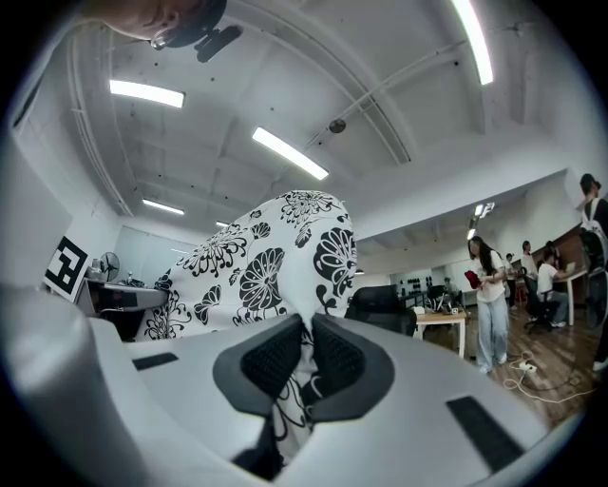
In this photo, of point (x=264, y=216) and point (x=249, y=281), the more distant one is point (x=264, y=216).
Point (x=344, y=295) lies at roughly 5 inches from the camera.
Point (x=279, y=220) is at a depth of 8 inches.
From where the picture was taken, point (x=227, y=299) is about 6 inches away.
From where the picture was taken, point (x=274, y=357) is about 3 inches away.
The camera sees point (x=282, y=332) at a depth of 3 inches.
